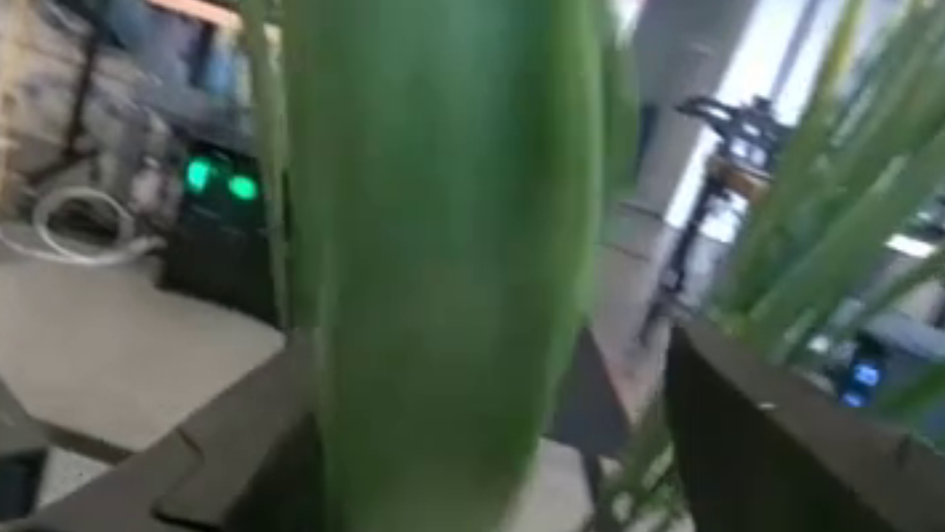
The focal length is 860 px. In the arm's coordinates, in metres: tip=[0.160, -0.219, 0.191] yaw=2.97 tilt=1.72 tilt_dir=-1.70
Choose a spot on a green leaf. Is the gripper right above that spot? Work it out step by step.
Green leaf: pixel (451, 187)
Spot straight below the gripper: below the image
Offset right in the image ≈ -0.017 m
Offset up in the image ≈ -0.026 m (as if seen from straight overhead; perspective puts the point's pixel above the landing spot)
Image right, in the arm's axes = (cos(yaw), sin(yaw)) = (cos(2.97), sin(2.97)) = (-0.985, 0.171)
Image up, in the arm's axes = (-sin(yaw), cos(yaw)) = (-0.171, -0.985)
Move = offset right × image right + offset up × image up = -0.017 × (-0.985, 0.171) + (-0.026) × (-0.171, -0.985) = (0.021, 0.023) m
New position = tip + move = (0.160, -0.219) + (0.021, 0.023) = (0.181, -0.196) m
Length of the move = √(0.021² + 0.023²) = 0.031 m
Lined up (within 0.02 m)? 0.031 ≥ 0.02, so no
